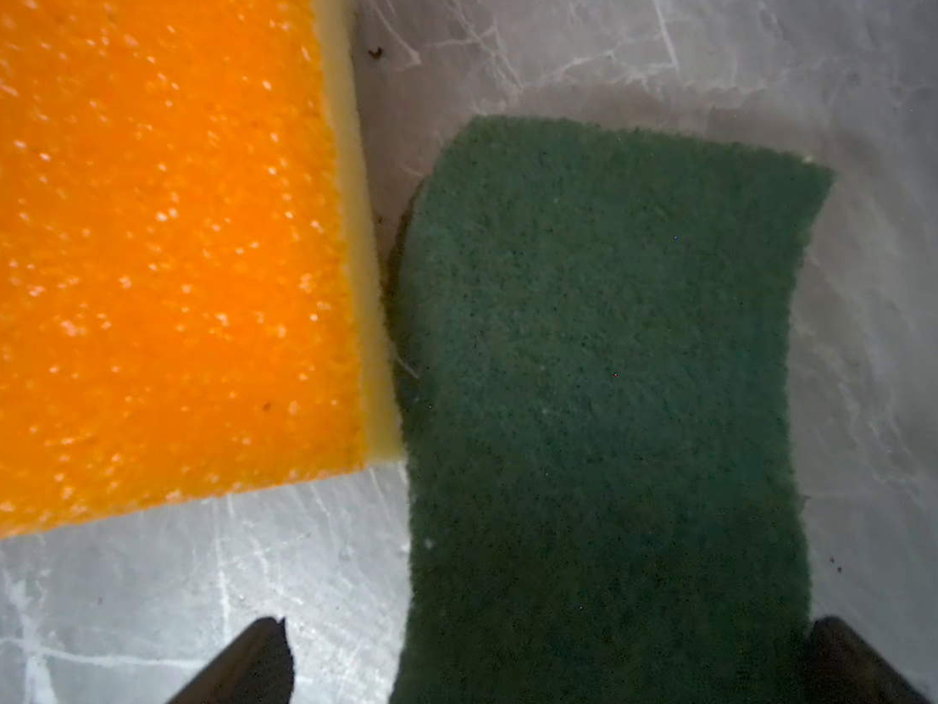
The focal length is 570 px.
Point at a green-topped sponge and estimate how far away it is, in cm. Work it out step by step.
Location: (607, 400)
Endpoints: (409, 476), (798, 501)
Size in the image = sqrt((798 - 409)**2 + (501 - 476)**2) = 390 px
True size ~ 6.4 cm
Depth = focal length * true size / size in the image = 570 * 6.4 / 390 = 9.4 cm
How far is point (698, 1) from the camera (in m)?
0.154
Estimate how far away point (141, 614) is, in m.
0.143
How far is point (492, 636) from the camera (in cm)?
9.0
